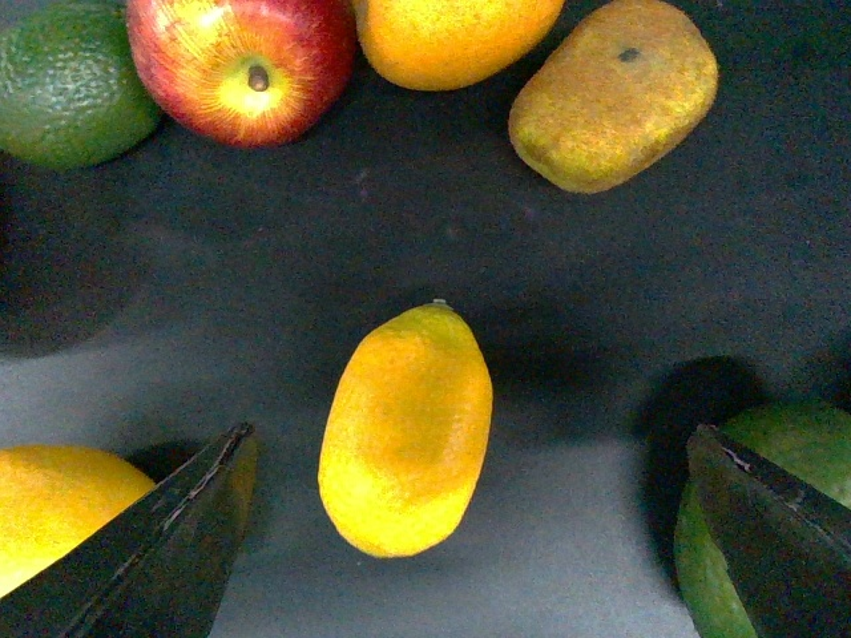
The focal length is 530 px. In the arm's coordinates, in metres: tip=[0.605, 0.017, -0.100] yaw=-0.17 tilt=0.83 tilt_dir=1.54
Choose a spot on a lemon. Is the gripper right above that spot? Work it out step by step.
Lemon: at (407, 427)
Going straight down, the gripper lands at: (480, 460)
Error right in the image: about -0.022 m
Error up in the image: about 0.009 m
Image right, in the arm's axes = (cos(yaw), sin(yaw)) = (cos(-0.17), sin(-0.17)) = (0.986, -0.169)
Image up, in the arm's axes = (-sin(yaw), cos(yaw)) = (0.169, 0.986)
Move = error right * image right + error up * image up = -0.022 * (0.986, -0.169) + 0.009 * (0.169, 0.986) = (-0.020, 0.013) m
Goal = tip + move = (0.605, 0.017) + (-0.020, 0.013) = (0.585, 0.030) m
Length of the move = sqrt((-0.020)^2 + 0.013^2) = 0.024 m
Lined up (within 0.02 m)? 0.024 >= 0.02, so no
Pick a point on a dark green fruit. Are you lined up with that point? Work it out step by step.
Dark green fruit: at (75, 80)
Going straight down, the gripper lands at: (480, 460)
Error right in the image: about -0.150 m
Error up in the image: about 0.138 m
Image right, in the arm's axes = (cos(yaw), sin(yaw)) = (cos(-0.17), sin(-0.17)) = (0.986, -0.169)
Image up, in the arm's axes = (-sin(yaw), cos(yaw)) = (0.169, 0.986)
Move = error right * image right + error up * image up = -0.150 * (0.986, -0.169) + 0.138 * (0.169, 0.986) = (-0.125, 0.161) m
Goal = tip + move = (0.605, 0.017) + (-0.125, 0.161) = (0.480, 0.178) m
Length of the move = sqrt((-0.125)^2 + 0.161^2) = 0.204 m
Lined up (within 0.02 m)? 0.204 >= 0.02, so no
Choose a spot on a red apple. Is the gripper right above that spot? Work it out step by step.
Red apple: at (242, 67)
Going straight down, the gripper lands at: (480, 460)
Error right in the image: about -0.078 m
Error up in the image: about 0.128 m
Image right, in the arm's axes = (cos(yaw), sin(yaw)) = (cos(-0.17), sin(-0.17)) = (0.986, -0.169)
Image up, in the arm's axes = (-sin(yaw), cos(yaw)) = (0.169, 0.986)
Move = error right * image right + error up * image up = -0.078 * (0.986, -0.169) + 0.128 * (0.169, 0.986) = (-0.055, 0.139) m
Goal = tip + move = (0.605, 0.017) + (-0.055, 0.139) = (0.550, 0.156) m
Length of the move = sqrt((-0.055)^2 + 0.139^2) = 0.149 m
Lined up (within 0.02 m)? 0.149 >= 0.02, so no
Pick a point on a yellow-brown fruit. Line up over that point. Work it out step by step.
Yellow-brown fruit: at (610, 92)
Going straight down, the gripper lands at: (480, 460)
Error right in the image: about 0.045 m
Error up in the image: about 0.118 m
Image right, in the arm's axes = (cos(yaw), sin(yaw)) = (cos(-0.17), sin(-0.17)) = (0.986, -0.169)
Image up, in the arm's axes = (-sin(yaw), cos(yaw)) = (0.169, 0.986)
Move = error right * image right + error up * image up = 0.045 * (0.986, -0.169) + 0.118 * (0.169, 0.986) = (0.064, 0.109) m
Goal = tip + move = (0.605, 0.017) + (0.064, 0.109) = (0.669, 0.126) m
Length of the move = sqrt(0.064^2 + 0.109^2) = 0.126 m
Lined up already (within 0.02 m)? 0.126 >= 0.02, so no
